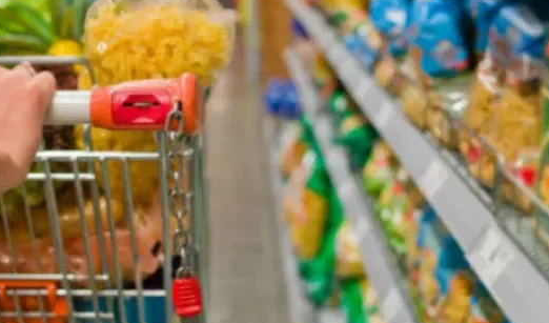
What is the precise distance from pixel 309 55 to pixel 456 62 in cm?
195

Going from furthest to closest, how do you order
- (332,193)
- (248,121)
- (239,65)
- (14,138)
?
(239,65) → (248,121) → (332,193) → (14,138)

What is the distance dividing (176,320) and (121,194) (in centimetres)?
21

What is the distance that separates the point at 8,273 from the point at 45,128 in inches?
7.9

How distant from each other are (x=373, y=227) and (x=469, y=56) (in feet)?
1.60

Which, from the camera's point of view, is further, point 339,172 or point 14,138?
point 339,172

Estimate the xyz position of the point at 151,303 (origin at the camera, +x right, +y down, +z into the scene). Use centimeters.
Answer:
(-16, 19, 104)

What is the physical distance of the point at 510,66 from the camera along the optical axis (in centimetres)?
137

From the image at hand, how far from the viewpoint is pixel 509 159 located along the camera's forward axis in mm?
1324

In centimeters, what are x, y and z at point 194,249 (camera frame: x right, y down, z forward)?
(-10, 11, 99)

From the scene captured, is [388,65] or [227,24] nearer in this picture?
[227,24]

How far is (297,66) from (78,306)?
296 cm

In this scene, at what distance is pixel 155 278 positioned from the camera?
3.50ft

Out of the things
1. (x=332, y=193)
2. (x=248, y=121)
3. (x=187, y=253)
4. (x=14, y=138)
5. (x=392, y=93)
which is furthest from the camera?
(x=248, y=121)

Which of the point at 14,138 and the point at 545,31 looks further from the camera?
the point at 545,31

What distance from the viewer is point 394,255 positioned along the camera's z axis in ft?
6.22

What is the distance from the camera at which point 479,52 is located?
1699mm

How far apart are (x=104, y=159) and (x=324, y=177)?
187 centimetres

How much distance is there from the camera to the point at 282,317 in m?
2.57

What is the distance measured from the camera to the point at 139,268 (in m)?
1.02

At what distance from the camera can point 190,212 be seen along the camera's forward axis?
955 mm

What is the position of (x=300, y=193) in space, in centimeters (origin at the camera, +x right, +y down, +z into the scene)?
(9, 11, 288)

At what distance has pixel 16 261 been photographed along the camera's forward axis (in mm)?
1032
